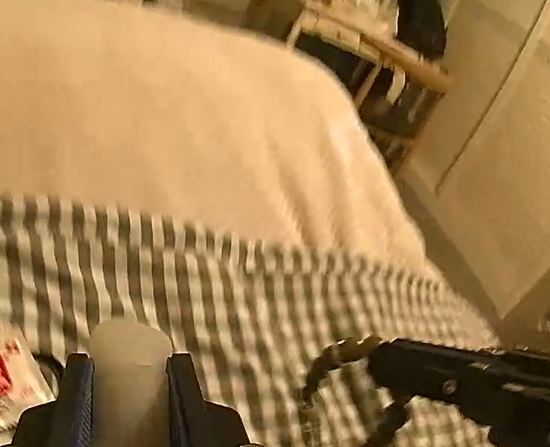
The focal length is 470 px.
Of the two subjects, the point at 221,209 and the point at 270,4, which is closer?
the point at 221,209

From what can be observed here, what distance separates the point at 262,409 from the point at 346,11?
211.2 centimetres

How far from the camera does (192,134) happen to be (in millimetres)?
454

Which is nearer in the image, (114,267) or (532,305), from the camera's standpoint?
(114,267)

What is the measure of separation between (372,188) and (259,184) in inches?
7.70

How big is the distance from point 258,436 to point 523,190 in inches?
87.58

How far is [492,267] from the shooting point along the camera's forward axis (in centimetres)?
220.7

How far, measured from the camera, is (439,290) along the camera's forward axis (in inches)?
20.18

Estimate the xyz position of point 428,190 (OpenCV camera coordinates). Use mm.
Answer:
(882, -185, 2555)

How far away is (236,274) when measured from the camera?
1.240 ft

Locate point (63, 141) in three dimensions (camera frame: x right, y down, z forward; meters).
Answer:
(-0.173, -0.071, 0.358)

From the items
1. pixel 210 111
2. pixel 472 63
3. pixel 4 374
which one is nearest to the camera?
pixel 4 374

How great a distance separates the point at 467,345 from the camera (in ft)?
1.55

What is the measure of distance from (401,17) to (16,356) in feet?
8.56

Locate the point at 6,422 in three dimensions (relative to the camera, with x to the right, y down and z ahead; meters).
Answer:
(-0.141, 0.111, 0.209)

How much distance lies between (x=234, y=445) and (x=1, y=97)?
376 mm

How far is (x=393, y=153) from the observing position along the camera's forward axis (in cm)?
232.7

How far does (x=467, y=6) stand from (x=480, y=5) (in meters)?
0.09

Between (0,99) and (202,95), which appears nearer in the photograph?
(0,99)

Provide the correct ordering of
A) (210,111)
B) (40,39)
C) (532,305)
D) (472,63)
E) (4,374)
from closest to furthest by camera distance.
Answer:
1. (4,374)
2. (40,39)
3. (210,111)
4. (532,305)
5. (472,63)

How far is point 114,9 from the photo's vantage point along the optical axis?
52.2 cm

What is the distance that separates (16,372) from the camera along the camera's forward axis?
230mm

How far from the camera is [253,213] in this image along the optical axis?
44.6 centimetres
